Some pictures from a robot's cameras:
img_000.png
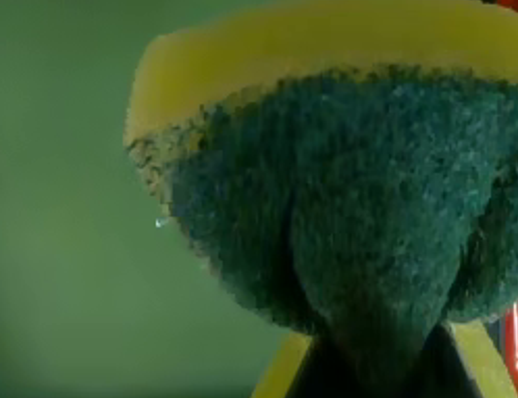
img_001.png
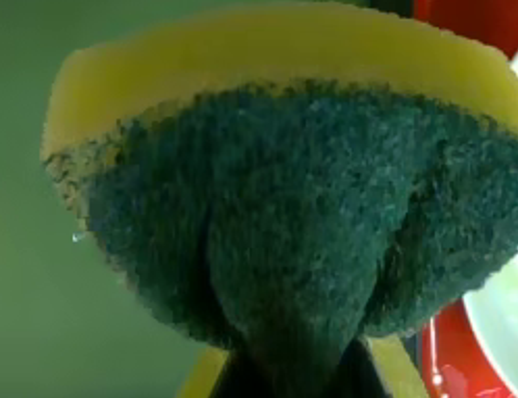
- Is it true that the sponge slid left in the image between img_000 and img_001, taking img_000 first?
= yes
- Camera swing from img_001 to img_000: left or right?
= left
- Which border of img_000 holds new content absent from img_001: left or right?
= left
